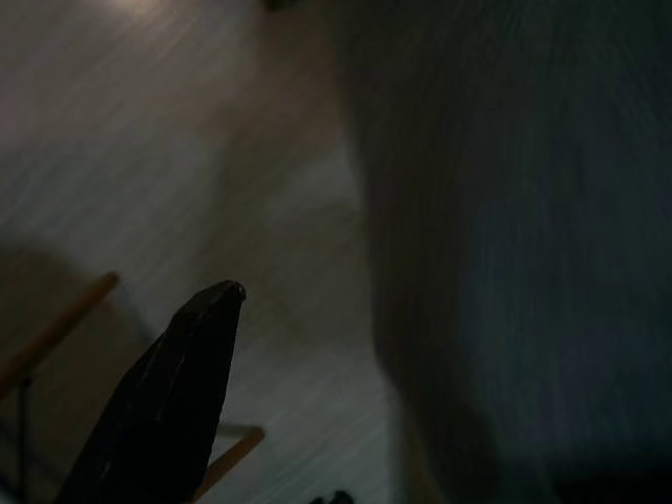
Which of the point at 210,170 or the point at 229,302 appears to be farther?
the point at 210,170

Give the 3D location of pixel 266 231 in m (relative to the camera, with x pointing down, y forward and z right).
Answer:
(-0.027, 0.604, -0.103)

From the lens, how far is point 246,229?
1.997 ft

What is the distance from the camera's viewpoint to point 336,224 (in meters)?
0.586

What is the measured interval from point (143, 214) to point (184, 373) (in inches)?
24.03

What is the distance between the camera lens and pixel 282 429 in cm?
65.4

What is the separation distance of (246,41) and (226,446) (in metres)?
0.601

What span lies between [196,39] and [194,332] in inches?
24.13

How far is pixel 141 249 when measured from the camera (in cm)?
63.1

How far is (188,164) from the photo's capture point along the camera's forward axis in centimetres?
60.8

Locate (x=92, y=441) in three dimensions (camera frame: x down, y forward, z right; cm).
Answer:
(3.0, 6.6, -3.9)

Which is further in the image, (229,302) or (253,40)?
(253,40)

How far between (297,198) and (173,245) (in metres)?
0.200

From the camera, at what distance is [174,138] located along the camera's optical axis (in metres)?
0.606

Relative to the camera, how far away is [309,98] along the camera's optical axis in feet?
1.854

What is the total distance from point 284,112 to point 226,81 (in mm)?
96

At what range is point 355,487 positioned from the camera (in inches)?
25.87

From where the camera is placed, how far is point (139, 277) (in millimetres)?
638

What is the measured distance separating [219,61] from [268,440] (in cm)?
56.3

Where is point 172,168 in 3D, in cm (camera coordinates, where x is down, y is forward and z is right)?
(-11.8, 61.1, -23.9)

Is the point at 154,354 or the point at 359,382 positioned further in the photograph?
the point at 359,382
